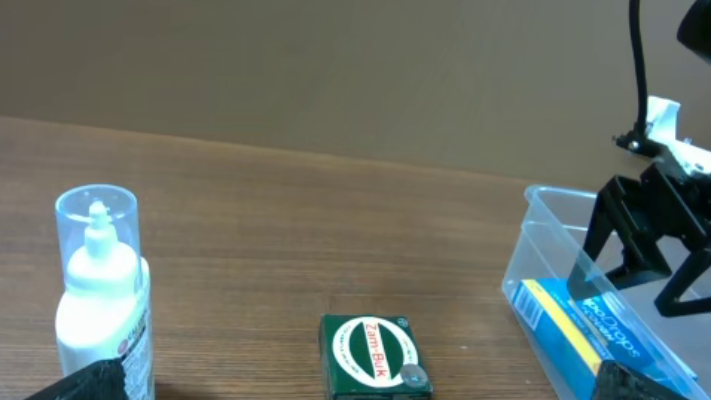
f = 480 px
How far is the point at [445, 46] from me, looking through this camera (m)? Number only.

0.584

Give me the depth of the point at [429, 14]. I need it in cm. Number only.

56.2

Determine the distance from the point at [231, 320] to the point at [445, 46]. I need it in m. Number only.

0.413

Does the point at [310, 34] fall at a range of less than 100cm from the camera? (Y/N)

Y

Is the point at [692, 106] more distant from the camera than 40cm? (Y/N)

Y

